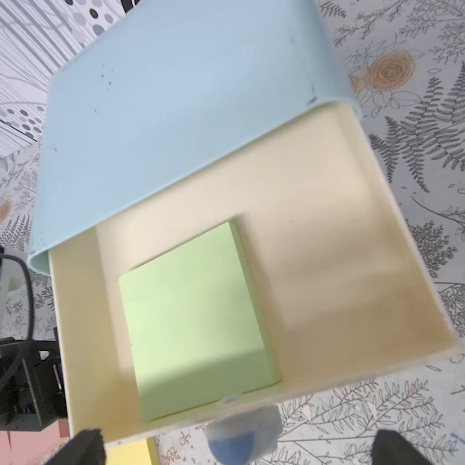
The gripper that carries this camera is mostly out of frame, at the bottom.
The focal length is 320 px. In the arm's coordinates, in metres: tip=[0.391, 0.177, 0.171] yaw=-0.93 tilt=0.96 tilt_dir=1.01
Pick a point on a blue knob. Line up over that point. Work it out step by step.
Blue knob: pixel (233, 445)
Going straight down, the gripper lands at: (339, 429)
Gap right in the picture ~ -0.015 m
Gap up in the picture ~ -0.001 m
Picture right, in the arm's axes = (cos(yaw), sin(yaw)) = (cos(-0.93), sin(-0.93)) = (0.598, -0.802)
Picture up, in the arm's axes = (-sin(yaw), cos(yaw)) = (0.802, 0.598)
Move = gap right * picture right + gap up * picture up = -0.015 * (0.598, -0.802) + (-0.001) * (0.802, 0.598) = (-0.010, 0.011) m
Target = tip + move = (0.391, 0.177) + (-0.010, 0.011) = (0.381, 0.188) m
Length of the move = sqrt((-0.010)**2 + 0.011**2) = 0.015 m
Lined up to begin with (within 0.02 m)? 0.015 < 0.02, so yes
